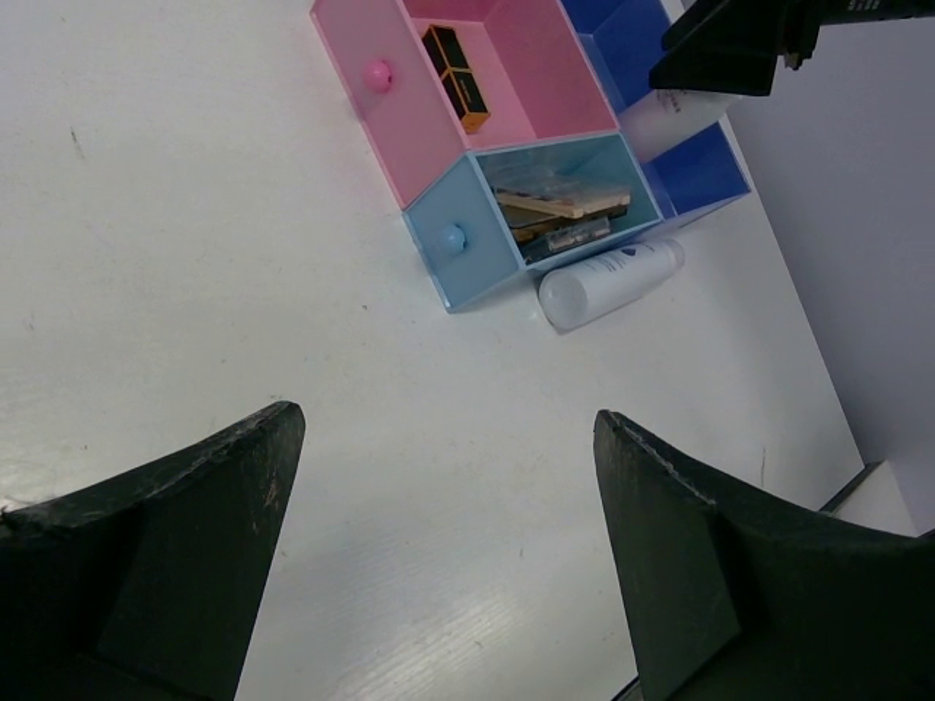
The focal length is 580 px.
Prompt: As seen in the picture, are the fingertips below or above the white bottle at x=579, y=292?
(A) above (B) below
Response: B

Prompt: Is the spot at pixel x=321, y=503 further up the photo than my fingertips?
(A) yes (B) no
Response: B

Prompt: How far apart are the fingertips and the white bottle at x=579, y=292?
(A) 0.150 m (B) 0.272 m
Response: B

